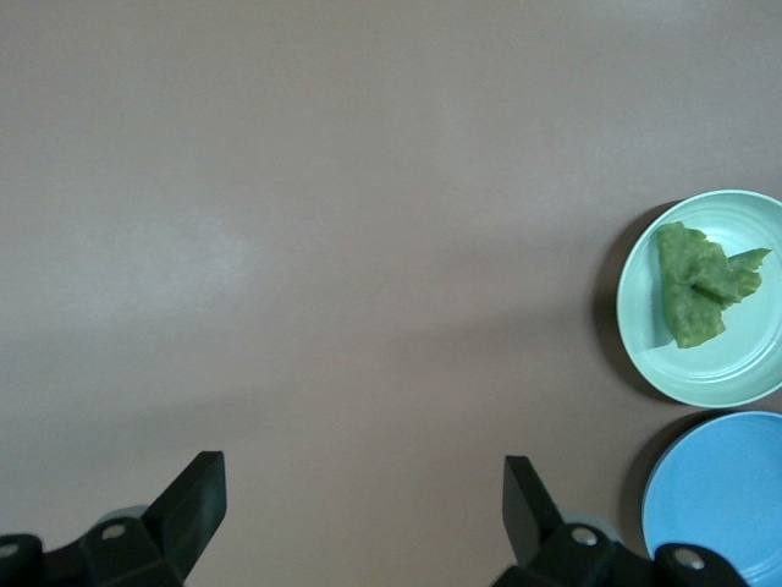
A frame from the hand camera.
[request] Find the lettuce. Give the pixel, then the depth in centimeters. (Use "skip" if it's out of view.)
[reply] (698, 283), 42 centimetres
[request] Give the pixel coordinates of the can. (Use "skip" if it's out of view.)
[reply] skip
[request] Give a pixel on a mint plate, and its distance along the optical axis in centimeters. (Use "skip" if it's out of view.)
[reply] (733, 368), 45 centimetres
